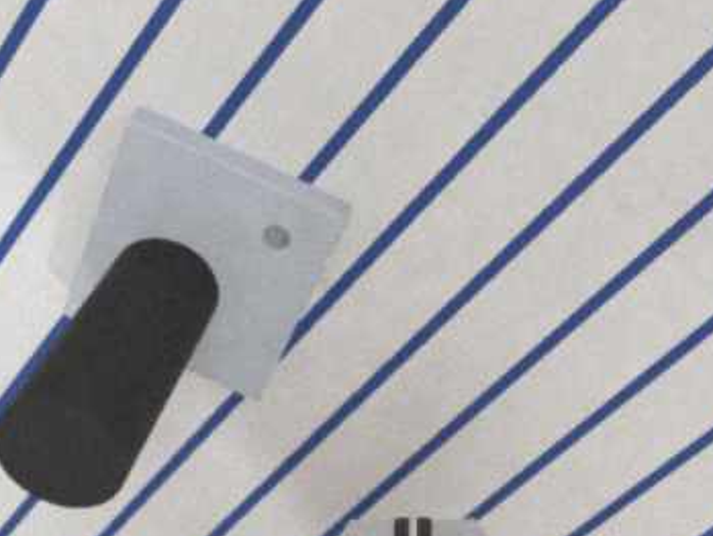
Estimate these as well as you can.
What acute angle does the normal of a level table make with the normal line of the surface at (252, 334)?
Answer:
0 degrees
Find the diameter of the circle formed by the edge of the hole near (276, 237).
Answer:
0.7 centimetres
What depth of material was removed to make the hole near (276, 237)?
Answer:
0.5 centimetres
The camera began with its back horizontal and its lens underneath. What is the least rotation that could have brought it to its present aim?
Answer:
32 degrees
